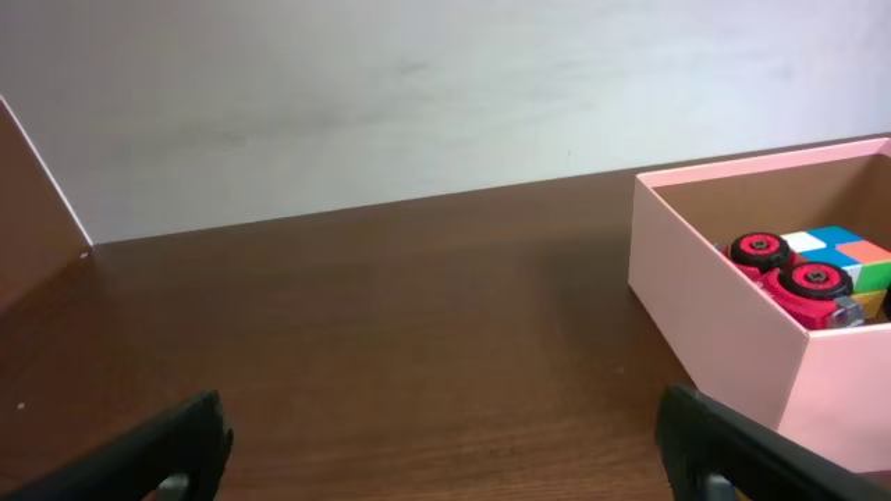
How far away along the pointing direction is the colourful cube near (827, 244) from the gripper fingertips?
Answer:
About 21.9 cm along the axis.
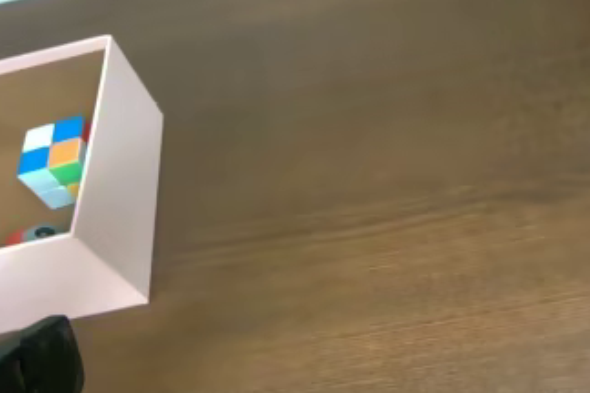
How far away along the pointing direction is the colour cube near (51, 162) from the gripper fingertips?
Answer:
About 33.7 cm along the axis.
